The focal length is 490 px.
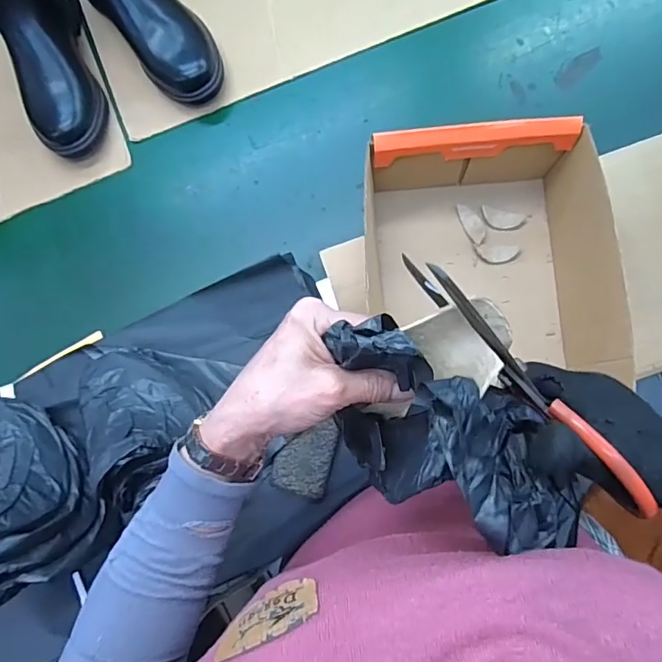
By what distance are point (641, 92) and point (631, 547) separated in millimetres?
563

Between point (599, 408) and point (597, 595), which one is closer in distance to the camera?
point (597, 595)

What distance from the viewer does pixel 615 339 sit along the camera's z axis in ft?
1.365

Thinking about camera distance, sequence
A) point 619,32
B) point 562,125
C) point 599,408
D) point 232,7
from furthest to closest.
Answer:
point 232,7 → point 619,32 → point 562,125 → point 599,408

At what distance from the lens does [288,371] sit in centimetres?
26.8

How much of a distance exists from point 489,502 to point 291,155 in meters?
0.510

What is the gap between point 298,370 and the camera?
269 mm

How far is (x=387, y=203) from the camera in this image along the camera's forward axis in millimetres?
549

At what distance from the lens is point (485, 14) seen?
61.1cm

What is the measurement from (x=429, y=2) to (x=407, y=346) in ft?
1.835

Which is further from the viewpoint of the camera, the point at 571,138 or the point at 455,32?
the point at 455,32

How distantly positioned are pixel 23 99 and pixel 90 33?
0.457ft

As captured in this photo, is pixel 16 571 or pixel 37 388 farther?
pixel 37 388

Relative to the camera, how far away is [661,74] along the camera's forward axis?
581 mm

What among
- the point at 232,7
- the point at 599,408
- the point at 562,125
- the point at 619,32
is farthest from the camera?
the point at 232,7

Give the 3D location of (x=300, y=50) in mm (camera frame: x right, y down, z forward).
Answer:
(-34, -353, 636)

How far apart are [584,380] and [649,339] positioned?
287 mm

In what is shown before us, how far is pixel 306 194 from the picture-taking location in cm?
60.3

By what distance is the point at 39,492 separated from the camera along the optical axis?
0.402 meters

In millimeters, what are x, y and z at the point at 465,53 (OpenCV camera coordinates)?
(170, -340, 605)

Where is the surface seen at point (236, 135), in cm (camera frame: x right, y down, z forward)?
(-11.4, -24.4, 63.7)

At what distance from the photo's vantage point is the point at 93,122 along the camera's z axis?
2.046 feet

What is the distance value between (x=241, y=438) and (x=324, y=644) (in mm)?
117
